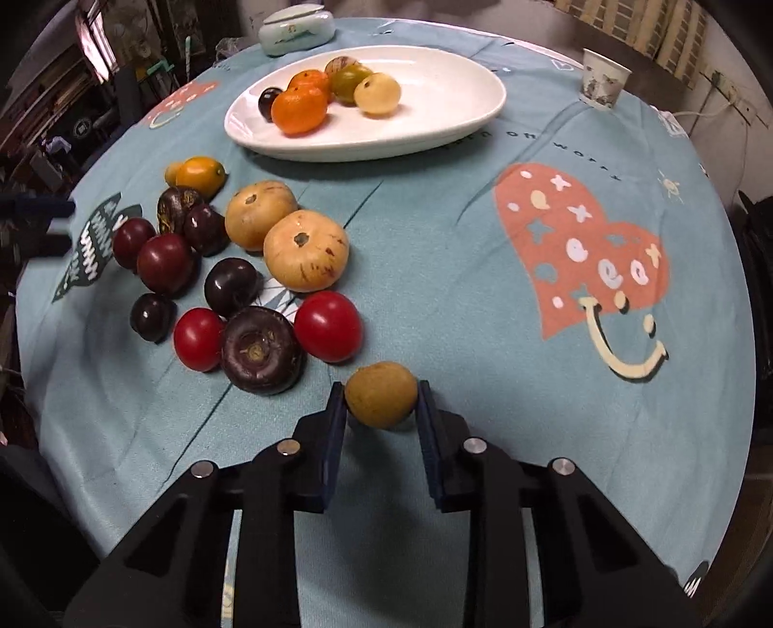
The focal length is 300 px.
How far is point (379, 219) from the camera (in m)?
0.173
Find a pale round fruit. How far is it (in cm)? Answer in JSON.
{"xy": [377, 93], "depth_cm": 18.8}
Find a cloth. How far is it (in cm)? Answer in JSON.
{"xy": [483, 386], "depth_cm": 13.5}
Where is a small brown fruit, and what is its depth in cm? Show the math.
Pixel: (381, 395)
Edges: (345, 395), (417, 395)
Span in pixels = 417 - 345 = 72 px
Actual span: about 2.7 cm
Depth = focal length * actual span / span in pixels = 300 * 2.7 / 72 = 11.2 cm
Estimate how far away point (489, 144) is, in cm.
20.1
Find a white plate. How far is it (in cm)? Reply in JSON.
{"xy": [459, 97], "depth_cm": 21.9}
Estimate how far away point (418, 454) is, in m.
0.124
